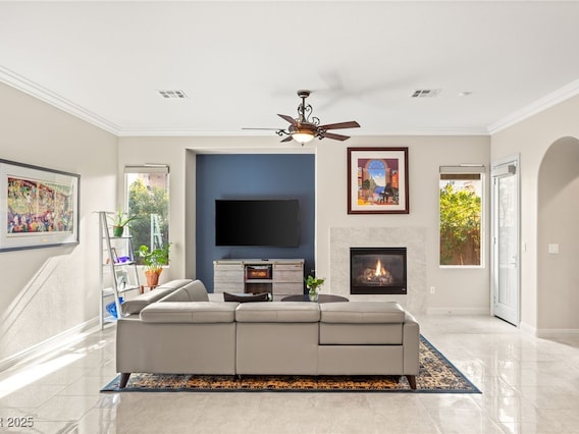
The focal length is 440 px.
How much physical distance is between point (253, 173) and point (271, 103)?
244cm

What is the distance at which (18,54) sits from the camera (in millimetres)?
3883

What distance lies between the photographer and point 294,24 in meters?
3.25

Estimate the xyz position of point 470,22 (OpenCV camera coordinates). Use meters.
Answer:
(1.33, -1.43, 3.18)

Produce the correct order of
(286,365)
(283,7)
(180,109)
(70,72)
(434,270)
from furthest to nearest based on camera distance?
(434,270) → (180,109) → (70,72) → (286,365) → (283,7)

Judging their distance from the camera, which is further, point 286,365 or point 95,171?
point 95,171

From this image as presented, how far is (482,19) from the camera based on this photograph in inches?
123

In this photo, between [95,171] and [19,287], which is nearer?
[19,287]

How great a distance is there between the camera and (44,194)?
4966 millimetres

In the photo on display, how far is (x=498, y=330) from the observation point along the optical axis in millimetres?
5717

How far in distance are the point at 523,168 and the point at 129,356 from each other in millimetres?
5264

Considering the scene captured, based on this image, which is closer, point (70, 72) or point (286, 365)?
point (286, 365)

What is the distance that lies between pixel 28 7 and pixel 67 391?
296cm

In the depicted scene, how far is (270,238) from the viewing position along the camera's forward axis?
755cm

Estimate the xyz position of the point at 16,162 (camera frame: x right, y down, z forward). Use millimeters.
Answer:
(-2748, -550, 4490)

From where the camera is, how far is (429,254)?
6850mm

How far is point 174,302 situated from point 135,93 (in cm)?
250

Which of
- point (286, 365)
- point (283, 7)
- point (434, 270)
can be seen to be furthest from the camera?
point (434, 270)

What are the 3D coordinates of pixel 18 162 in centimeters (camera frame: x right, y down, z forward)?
(-276, -56, 454)

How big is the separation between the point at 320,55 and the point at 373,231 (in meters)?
3.62

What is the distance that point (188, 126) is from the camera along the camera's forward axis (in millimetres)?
6813

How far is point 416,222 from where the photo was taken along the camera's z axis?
686cm

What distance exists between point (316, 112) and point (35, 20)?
3.40 metres
